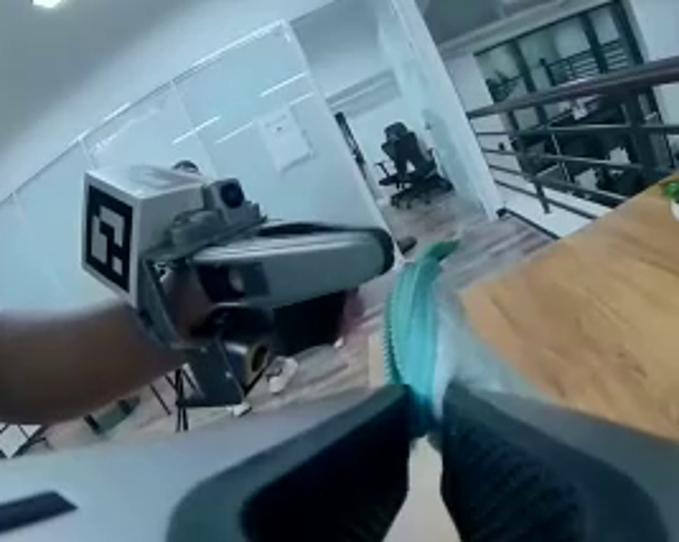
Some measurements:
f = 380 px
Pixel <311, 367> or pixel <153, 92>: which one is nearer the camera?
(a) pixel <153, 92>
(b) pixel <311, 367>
b
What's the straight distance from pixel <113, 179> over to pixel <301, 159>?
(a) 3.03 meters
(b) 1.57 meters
a
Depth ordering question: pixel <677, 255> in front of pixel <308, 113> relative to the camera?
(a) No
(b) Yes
b
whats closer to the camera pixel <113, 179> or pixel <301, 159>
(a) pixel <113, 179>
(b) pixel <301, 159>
a
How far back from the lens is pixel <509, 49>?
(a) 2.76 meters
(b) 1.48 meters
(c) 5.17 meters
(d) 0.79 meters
c
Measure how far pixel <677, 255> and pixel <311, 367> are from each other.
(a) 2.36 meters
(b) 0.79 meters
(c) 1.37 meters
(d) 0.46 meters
a
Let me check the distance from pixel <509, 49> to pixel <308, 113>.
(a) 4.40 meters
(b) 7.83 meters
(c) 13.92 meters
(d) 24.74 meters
a
